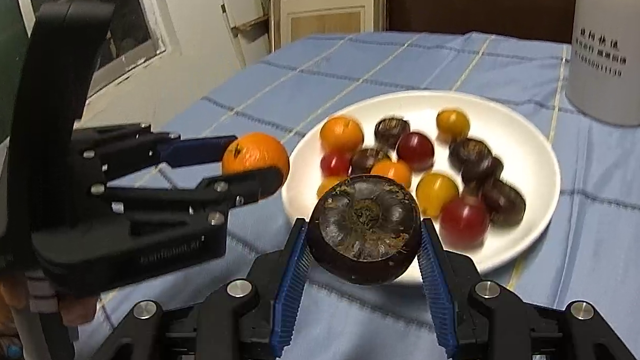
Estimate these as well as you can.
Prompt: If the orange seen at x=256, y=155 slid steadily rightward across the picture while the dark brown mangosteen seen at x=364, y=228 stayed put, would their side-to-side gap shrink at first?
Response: Yes.

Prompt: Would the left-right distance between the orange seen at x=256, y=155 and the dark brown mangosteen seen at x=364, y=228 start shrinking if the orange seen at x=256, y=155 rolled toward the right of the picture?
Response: Yes.

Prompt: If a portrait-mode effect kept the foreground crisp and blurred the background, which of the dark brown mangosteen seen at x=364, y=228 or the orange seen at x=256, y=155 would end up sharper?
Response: The dark brown mangosteen.

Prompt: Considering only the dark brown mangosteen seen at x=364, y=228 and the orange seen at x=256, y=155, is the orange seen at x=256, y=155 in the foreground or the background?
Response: The background.

